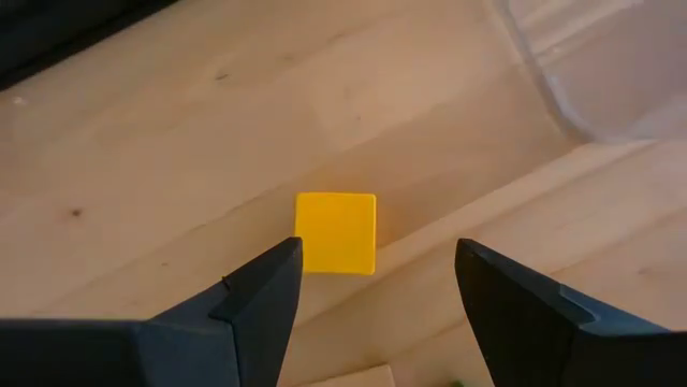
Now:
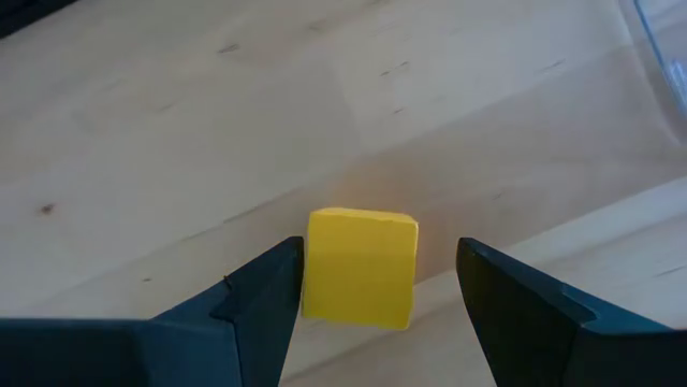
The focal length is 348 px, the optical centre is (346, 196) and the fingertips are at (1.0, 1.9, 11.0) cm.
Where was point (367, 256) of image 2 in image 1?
[341, 224]
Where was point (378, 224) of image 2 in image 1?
[346, 200]
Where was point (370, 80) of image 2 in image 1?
[335, 97]
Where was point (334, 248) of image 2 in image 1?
[316, 221]
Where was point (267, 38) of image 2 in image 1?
[252, 68]
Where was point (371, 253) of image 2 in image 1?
[344, 221]
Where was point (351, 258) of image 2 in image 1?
[329, 227]
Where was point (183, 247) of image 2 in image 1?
[193, 236]
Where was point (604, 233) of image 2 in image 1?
[514, 200]
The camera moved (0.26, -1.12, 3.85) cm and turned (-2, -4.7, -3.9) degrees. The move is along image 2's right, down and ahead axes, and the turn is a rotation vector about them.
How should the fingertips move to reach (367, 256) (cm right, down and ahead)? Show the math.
Same point in image 1: (341, 224)
Lens distortion: small
With the camera's turn undone = (341, 224) rotated by (2, 4.7, 3.9) degrees = (368, 212)
Shift in y = 212 - 256 = -44 px
Pixels from centre = 212 - 196 = 16 px
Depth = (focal length × move down - pixels from centre × move ahead) / shift = (348 × (-1.12) - 16 × 3.85) / (-44) = (-389.76 - 61.6) / (-44) = -451.36 / (-44) = 10.3 cm
Right of the camera = (x - centre x) × depth / focal length = (367 - 346) × 10.3 / 348 = 0.6 cm
Down from the camera = (y - centre y) × depth / focal length = (256 - 196) × 10.3 / 348 = 1.8 cm
Offset = (right, down, depth) - fingertips = (0.6, 1.8, 10.3) - (1.0, 1.9, 11.0) = (-0.4, -0.1, -0.7) cm
Between the fingers? yes
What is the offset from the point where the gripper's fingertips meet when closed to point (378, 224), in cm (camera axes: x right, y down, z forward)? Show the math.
Same point in image 1: (346, 200)
Lens distortion: small
With the camera's turn undone = (346, 200) rotated by (2, 4.7, 3.9) degrees = (375, 189)
Shift in y = 189 - 224 = -35 px
Pixels from centre = 189 - 196 = -7 px
Depth = (focal length × move down - pixels from centre × move ahead) / shift = (348 × (-1.12) - (-7) × 3.85) / (-35) = (-389.76 - (-26.95)) / (-35) = -362.81 / (-35) = 10.4 cm
Right of the camera = (x - centre x) × depth / focal length = (378 - 346) × 10.4 / 348 = 1.0 cm
Down from the camera = (y - centre y) × depth / focal length = (224 - 196) × 10.4 / 348 = 0.8 cm
Offset = (right, down, depth) - fingertips = (1.0, 0.8, 10.4) - (1.0, 1.9, 11.0) = (0.0, -1.1, -0.6) cm
Between the fingers? maybe
